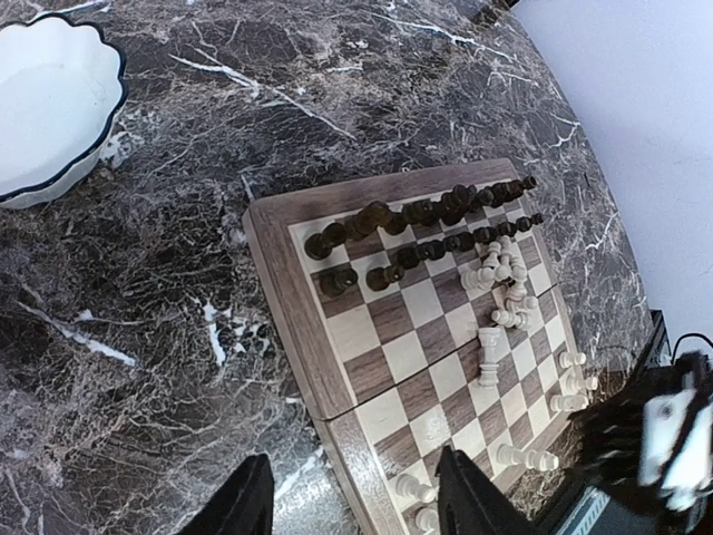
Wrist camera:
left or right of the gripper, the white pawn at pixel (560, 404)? The white pawn at pixel (560, 404)? right.
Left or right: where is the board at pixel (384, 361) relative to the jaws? It's right for the board at pixel (384, 361).
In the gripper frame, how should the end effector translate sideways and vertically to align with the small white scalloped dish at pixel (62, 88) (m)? Move the gripper 0.203 meters left and 0.123 meters up.
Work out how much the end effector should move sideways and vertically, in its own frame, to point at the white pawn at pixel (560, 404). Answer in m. In the end effector's frame, pointing the fingers straight at the white pawn at pixel (560, 404) calls for a shift of 0.202 meters right and 0.158 meters down.
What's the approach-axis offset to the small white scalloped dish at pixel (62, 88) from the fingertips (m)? About 0.167 meters, forward only.
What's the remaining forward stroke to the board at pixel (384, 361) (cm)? 13.9 centimeters or so.
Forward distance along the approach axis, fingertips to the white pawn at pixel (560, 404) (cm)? 17.2 centimeters in the pointing direction.
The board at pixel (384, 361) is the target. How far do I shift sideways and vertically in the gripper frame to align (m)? To center the board at pixel (384, 361) on the tool axis, the gripper moves 0.022 meters right and 0.069 meters down.
